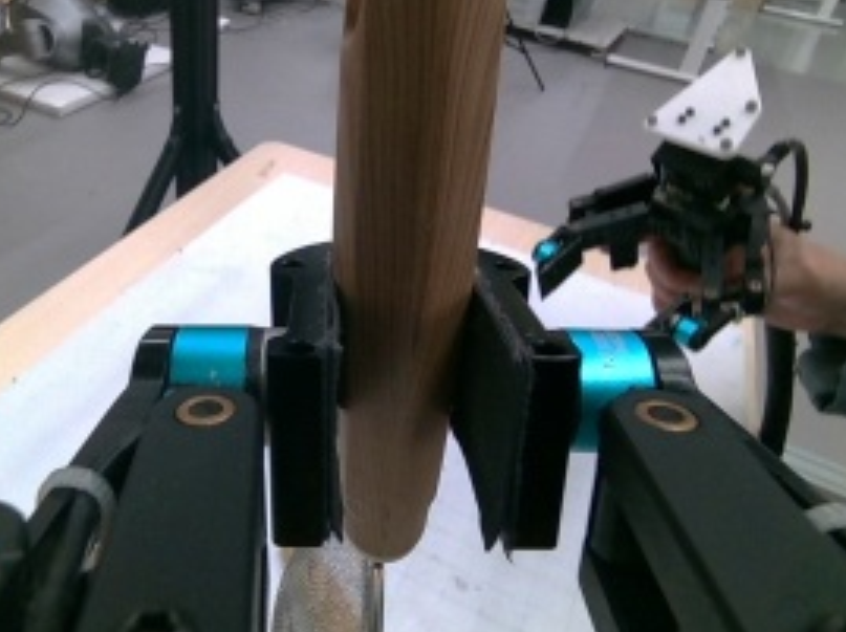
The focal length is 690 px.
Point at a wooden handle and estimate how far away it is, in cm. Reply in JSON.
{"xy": [423, 48], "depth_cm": 7.6}
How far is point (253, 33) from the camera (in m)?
3.233
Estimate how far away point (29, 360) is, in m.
0.521
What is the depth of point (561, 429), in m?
0.076
